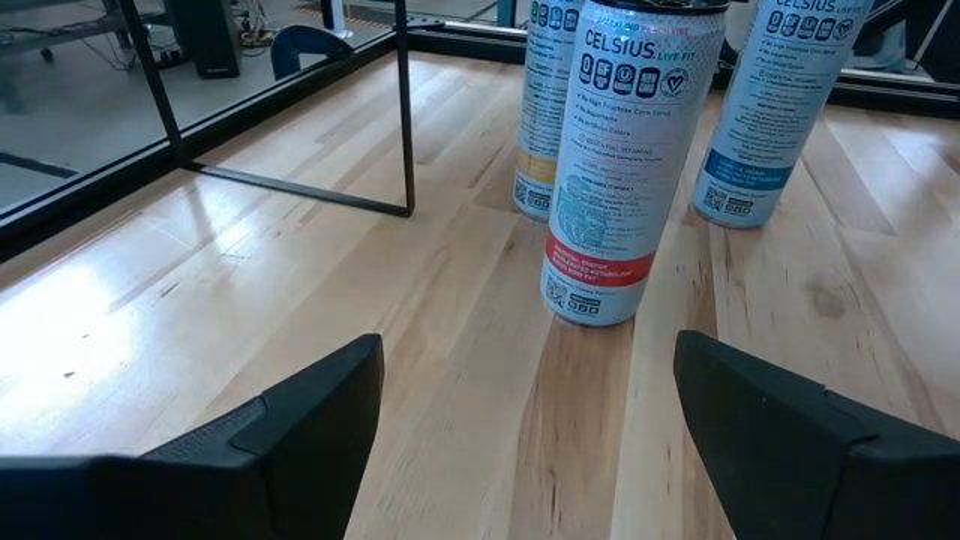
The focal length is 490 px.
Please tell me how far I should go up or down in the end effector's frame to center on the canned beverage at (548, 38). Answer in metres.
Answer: It's 0.09 m up.
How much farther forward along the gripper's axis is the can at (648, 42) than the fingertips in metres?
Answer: I'd say 0.09 m.
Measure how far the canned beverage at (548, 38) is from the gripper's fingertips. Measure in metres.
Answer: Around 0.23 m to the canned beverage at (548, 38).
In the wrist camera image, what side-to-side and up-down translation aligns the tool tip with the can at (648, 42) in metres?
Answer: Adjust 0.05 m right and 0.07 m up.
